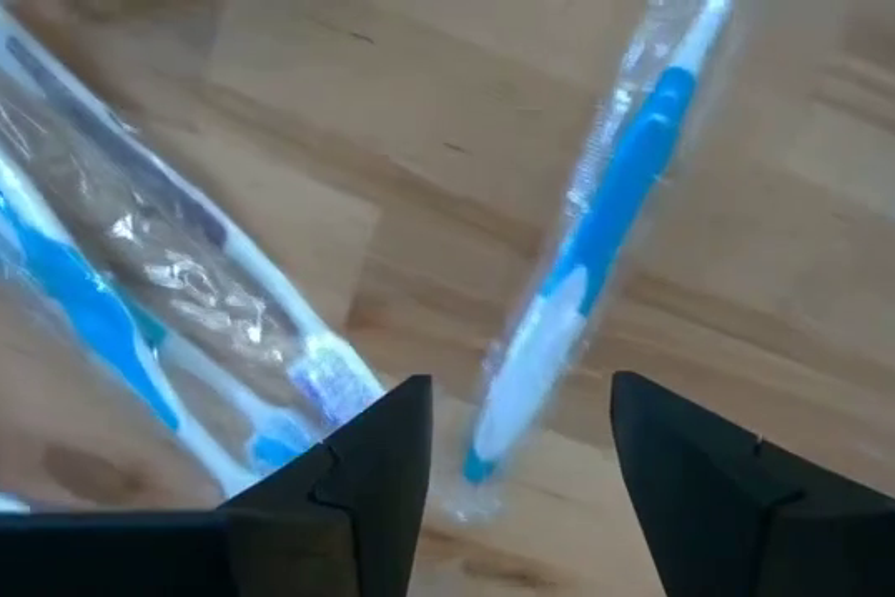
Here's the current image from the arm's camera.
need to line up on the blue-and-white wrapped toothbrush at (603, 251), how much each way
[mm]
right by 19, up by 21
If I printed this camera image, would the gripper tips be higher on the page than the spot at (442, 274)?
No
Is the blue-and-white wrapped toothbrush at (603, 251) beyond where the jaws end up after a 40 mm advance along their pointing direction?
No
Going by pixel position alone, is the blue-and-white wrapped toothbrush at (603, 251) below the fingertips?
No
